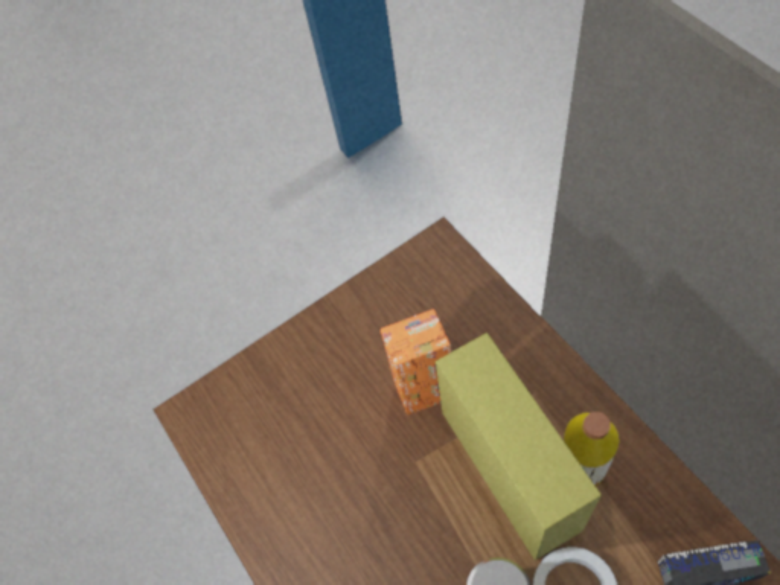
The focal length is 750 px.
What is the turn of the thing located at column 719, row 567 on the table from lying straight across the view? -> 8°
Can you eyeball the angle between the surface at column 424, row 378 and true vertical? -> 0°
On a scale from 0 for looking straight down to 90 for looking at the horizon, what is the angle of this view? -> 30°
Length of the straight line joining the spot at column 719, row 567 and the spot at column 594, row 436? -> 9.0 inches
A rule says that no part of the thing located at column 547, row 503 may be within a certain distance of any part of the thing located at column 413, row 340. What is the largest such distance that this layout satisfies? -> 0.5 inches
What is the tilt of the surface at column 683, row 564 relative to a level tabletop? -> 0°
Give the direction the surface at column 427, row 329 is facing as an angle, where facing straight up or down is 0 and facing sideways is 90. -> 0°
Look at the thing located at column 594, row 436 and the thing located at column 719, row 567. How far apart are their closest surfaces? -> 4.6 inches
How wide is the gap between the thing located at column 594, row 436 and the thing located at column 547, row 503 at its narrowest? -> 0.7 inches
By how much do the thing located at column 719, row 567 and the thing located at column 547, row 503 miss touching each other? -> 3.8 inches
